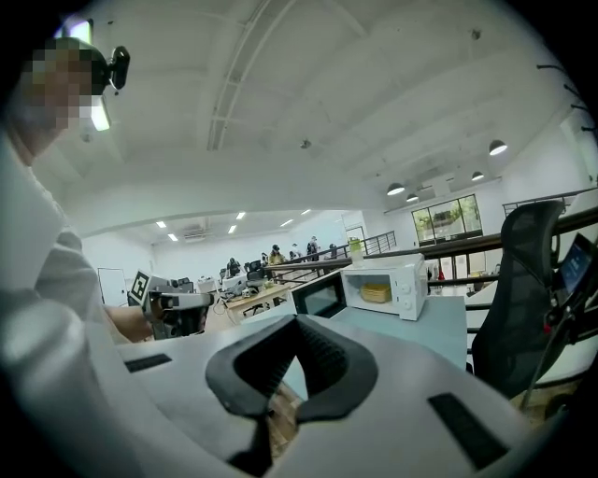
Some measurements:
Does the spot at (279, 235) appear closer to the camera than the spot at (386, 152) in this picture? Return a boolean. false
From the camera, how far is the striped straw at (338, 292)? I'd need a view that shows the striped straw, and this one doesn't.
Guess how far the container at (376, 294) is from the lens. 0.68 m
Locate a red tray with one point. I can't answer that: there isn't a red tray in the photo.
